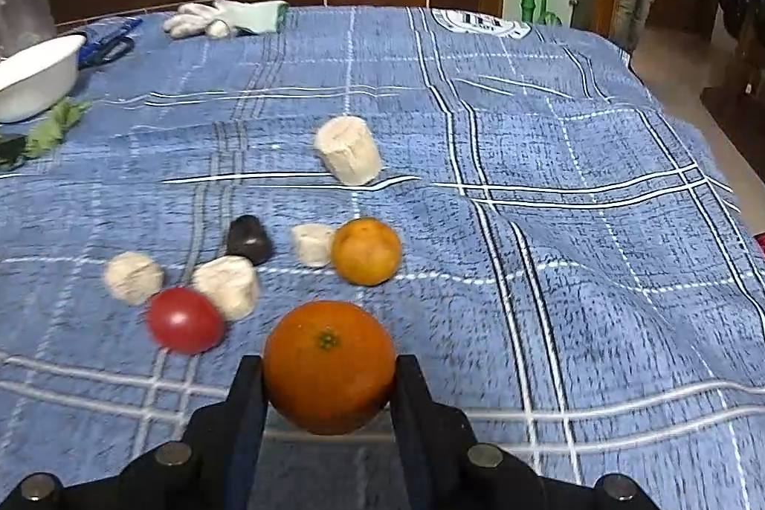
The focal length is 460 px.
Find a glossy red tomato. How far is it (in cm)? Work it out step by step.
Location: (184, 323)
Endpoints: (163, 290), (203, 351)
Size in the image = √((203 - 163)² + (351 - 290)²) = 73 px
Real size ≈ 3.0 cm
Depth = focal length × real size / size in the image = 460 × 3.0 / 73 = 18.9 cm
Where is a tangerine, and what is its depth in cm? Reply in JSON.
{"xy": [328, 366], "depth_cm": 10.2}
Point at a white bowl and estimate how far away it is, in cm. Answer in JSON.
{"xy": [35, 78], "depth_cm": 35.7}
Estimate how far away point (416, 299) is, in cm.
20.5
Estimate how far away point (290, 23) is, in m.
0.493
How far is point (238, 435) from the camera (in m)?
0.082
